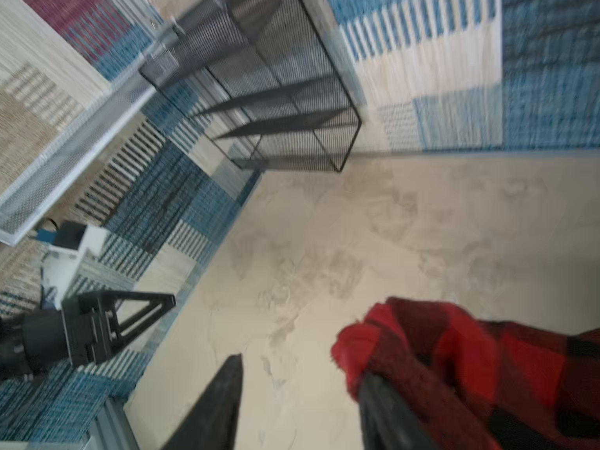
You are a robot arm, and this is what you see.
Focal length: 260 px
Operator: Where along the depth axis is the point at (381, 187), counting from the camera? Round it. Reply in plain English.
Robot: The point at (381, 187) has a depth from the camera of 54 centimetres.
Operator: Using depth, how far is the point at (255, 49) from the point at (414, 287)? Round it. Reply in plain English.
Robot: Between the point at (255, 49) and the point at (414, 287), the distance is 52 centimetres.
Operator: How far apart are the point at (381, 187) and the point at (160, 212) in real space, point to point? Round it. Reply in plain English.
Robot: The straight-line distance between the point at (381, 187) and the point at (160, 212) is 55 centimetres.
